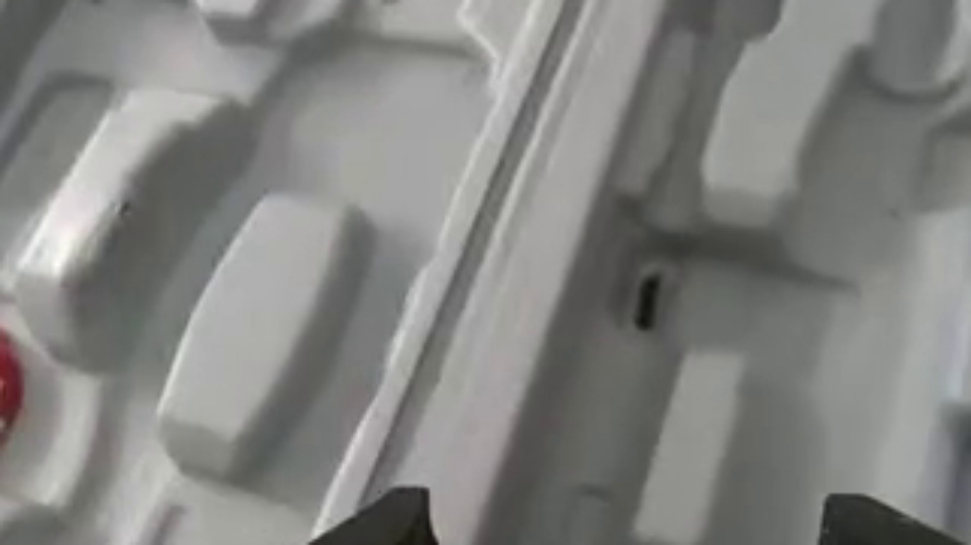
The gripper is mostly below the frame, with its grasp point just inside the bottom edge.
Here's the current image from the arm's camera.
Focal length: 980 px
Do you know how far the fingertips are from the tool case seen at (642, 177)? Close to 7.6 cm.
